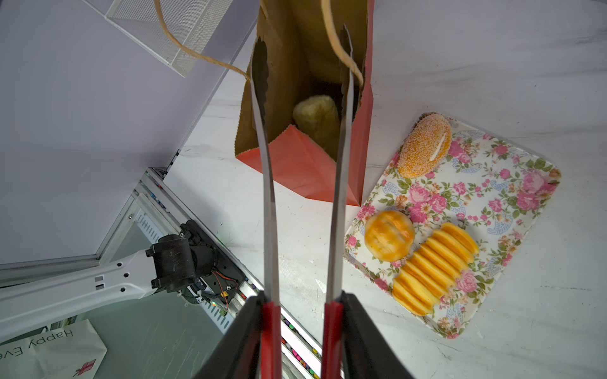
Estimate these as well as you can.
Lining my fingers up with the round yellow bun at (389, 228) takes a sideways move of 0.141 m right.
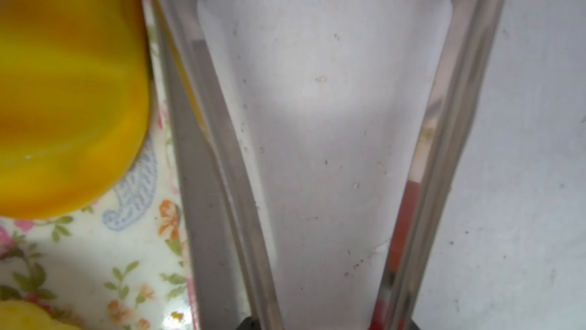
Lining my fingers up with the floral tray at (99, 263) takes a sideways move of 0.086 m left.
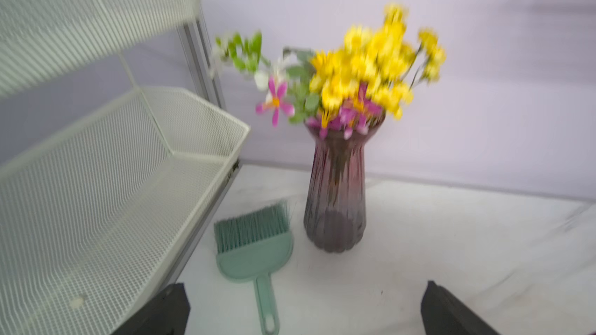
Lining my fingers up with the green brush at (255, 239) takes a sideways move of 0.098 m left.
